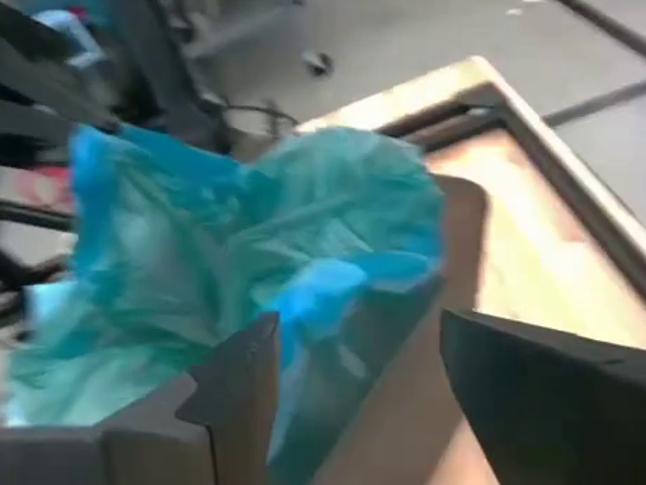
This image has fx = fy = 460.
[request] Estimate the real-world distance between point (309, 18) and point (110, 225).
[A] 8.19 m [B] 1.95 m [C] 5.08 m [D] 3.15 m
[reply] D
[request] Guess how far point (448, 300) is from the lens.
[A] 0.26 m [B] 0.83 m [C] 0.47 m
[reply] C
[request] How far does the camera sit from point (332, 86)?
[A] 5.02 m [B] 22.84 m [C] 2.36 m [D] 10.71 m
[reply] C
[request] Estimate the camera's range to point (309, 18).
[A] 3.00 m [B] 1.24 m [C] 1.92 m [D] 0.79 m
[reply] A
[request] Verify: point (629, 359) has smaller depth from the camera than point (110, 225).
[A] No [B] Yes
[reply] B
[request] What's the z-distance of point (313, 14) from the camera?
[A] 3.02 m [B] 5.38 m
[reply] A
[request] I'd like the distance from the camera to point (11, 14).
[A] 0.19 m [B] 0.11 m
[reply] A
